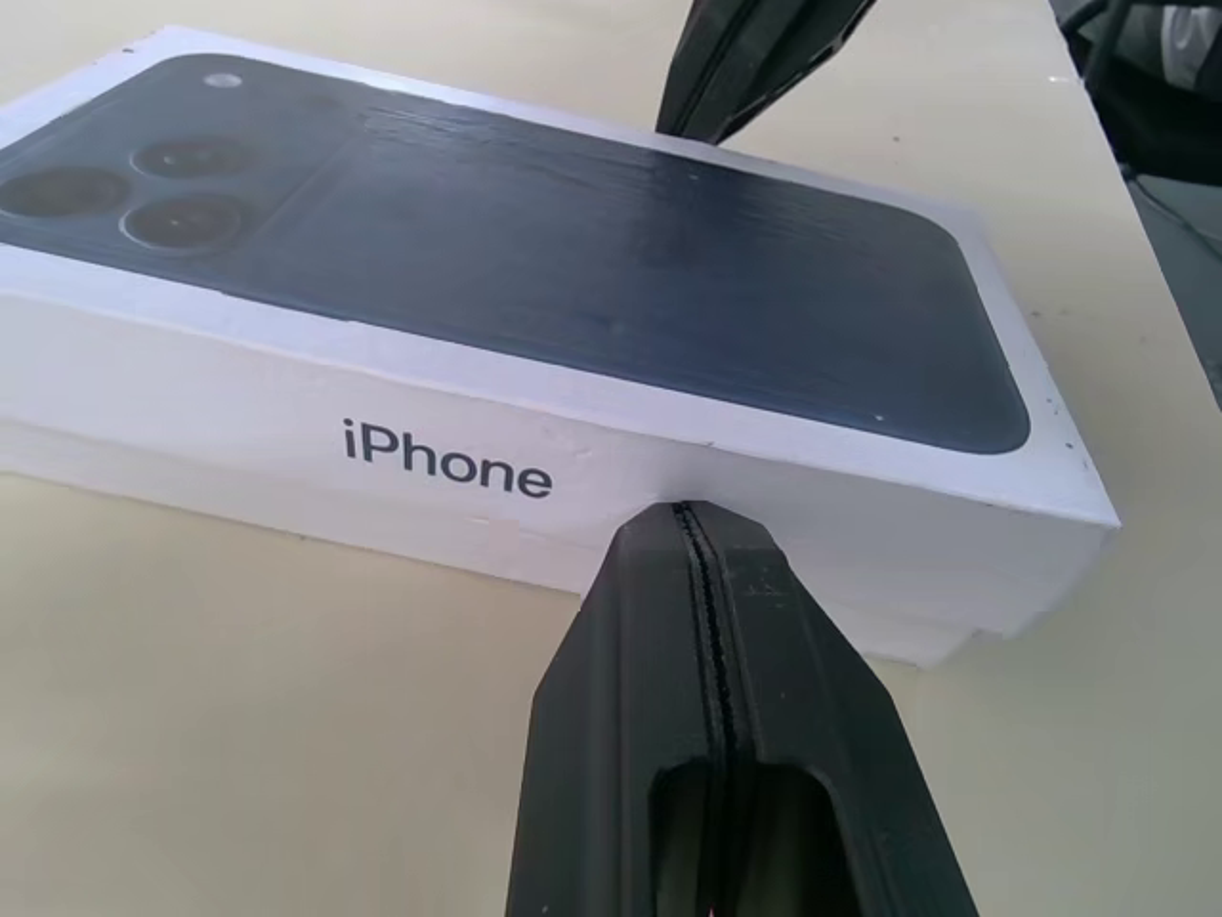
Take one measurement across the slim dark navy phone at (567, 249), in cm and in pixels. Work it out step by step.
True span: about 16.0 cm
Endpoints: (34, 132), (996, 343)
Apparent span = sqrt((996 - 34)^2 + (343 - 132)^2) = 985 px
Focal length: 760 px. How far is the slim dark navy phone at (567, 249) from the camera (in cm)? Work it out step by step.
Depth = focal length * true span / apparent span = 760 * 16.0 / 985 = 12.3 cm
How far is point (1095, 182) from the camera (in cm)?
25.4
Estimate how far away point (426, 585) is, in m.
0.125
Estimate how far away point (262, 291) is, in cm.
9.8
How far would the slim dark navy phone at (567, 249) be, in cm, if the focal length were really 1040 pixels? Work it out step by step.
Depth = focal length * true span / apparent span = 1040 * 16.0 / 985 = 16.9 cm
